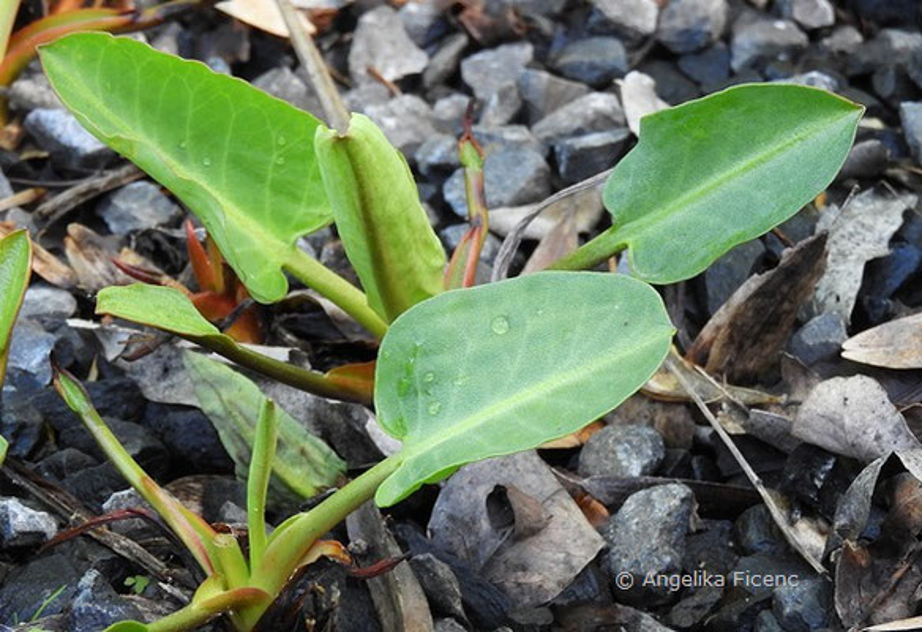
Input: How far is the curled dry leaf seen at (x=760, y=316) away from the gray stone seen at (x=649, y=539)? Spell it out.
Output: eleven centimetres
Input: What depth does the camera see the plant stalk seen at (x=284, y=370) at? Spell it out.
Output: sixty-six centimetres
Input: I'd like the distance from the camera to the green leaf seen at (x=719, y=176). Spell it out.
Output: sixty-six centimetres
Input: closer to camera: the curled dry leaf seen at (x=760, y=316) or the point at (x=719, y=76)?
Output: the curled dry leaf seen at (x=760, y=316)
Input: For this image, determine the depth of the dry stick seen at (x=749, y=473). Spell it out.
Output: sixty-four centimetres
